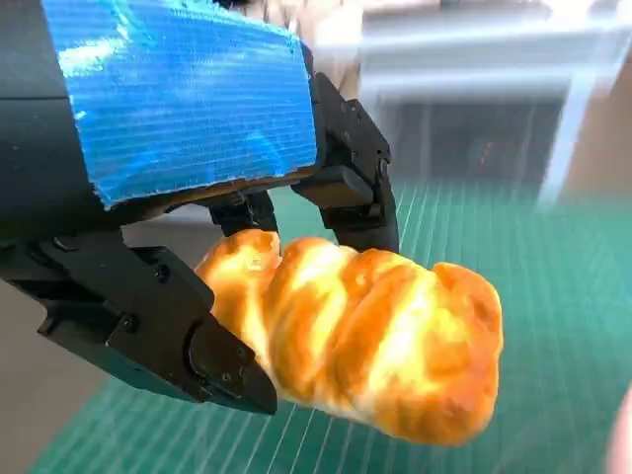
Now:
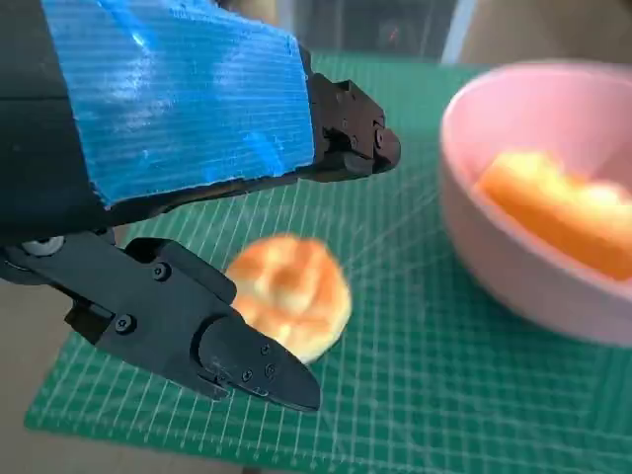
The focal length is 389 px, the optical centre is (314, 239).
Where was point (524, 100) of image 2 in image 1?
out of view
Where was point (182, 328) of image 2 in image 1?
on the gripper
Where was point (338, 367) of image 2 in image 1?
out of view
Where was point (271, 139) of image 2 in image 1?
moved
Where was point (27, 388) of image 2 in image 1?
out of view
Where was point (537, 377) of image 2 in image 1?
out of view
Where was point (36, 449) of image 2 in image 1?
out of view
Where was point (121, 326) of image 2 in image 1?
on the gripper
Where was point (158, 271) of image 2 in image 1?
on the gripper
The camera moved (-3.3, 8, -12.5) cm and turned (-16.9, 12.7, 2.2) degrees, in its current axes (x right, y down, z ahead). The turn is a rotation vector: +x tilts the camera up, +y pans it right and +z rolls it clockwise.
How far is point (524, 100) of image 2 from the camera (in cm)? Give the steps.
Same point in image 1: out of view, so can't triangulate
Estimated depth ~ 26.6 cm
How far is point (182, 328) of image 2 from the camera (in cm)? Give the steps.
Same point in image 1: it moves with the camera, so can't triangulate
Estimated depth ~ 8.5 cm
